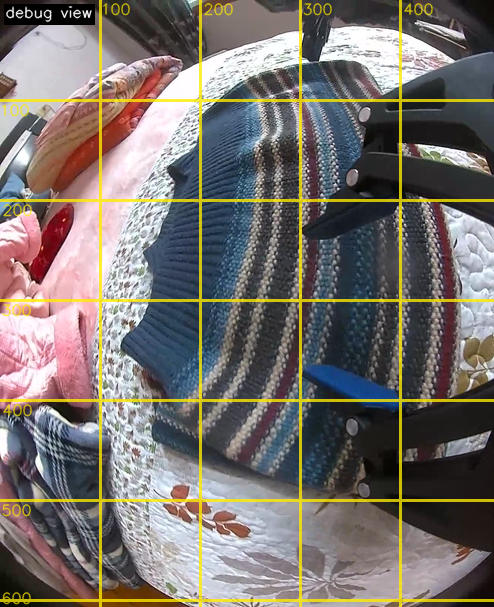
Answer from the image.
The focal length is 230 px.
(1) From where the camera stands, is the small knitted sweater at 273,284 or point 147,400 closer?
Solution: It looks like the small knitted sweater at 273,284 is nearer.
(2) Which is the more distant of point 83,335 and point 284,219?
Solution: Point 83,335, I'd say.
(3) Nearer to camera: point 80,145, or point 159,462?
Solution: Point 159,462.
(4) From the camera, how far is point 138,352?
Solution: Maybe 19.1 centimetres.
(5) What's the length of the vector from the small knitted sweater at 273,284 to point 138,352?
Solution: About 13.3 centimetres, straight-line.
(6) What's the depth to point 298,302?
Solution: Estimated at 15.1 centimetres.
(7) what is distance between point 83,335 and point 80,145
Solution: It comes to 64.4 centimetres.
